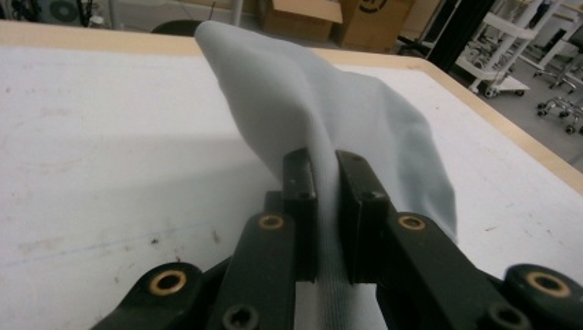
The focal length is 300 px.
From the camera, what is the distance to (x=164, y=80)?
265 millimetres

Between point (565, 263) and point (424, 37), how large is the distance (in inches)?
121.01

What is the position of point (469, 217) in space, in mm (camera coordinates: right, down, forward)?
(146, 43, 245)

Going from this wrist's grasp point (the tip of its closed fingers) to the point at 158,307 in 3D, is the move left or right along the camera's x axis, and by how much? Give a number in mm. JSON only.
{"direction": "left", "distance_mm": 33}

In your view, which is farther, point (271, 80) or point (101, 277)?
point (101, 277)

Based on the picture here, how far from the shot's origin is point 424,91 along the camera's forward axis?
416 millimetres

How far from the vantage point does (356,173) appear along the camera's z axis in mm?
77

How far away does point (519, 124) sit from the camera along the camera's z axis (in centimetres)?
226.8

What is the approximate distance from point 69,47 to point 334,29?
2360 mm

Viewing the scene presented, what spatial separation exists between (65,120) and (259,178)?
0.137 metres

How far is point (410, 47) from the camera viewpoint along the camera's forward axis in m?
2.726

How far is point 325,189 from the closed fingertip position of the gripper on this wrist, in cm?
3.6

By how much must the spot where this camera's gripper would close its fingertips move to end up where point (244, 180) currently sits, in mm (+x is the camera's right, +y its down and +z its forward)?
(-43, 2, 92)

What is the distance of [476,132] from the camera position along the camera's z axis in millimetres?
367

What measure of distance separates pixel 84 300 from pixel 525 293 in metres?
0.158

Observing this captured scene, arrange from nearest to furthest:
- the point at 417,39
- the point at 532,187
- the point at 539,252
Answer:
the point at 539,252 → the point at 532,187 → the point at 417,39

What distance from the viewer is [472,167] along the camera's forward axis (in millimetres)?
305

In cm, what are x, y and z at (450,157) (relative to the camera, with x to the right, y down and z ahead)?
(16.2, -0.9, 30.6)

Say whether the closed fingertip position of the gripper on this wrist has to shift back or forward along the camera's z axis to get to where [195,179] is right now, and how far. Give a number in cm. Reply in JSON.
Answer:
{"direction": "forward", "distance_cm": 8.2}

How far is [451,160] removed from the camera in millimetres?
302

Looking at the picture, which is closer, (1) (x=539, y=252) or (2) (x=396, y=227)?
(2) (x=396, y=227)

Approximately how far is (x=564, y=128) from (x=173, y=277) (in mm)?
3356

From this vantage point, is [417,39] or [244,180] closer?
[244,180]

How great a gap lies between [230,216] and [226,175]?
0.112ft

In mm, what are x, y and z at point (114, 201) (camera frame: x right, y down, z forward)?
(-100, 20, 168)

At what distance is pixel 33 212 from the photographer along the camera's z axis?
0.151 metres

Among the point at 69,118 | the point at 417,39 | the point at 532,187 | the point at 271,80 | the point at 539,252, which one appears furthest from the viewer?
the point at 417,39
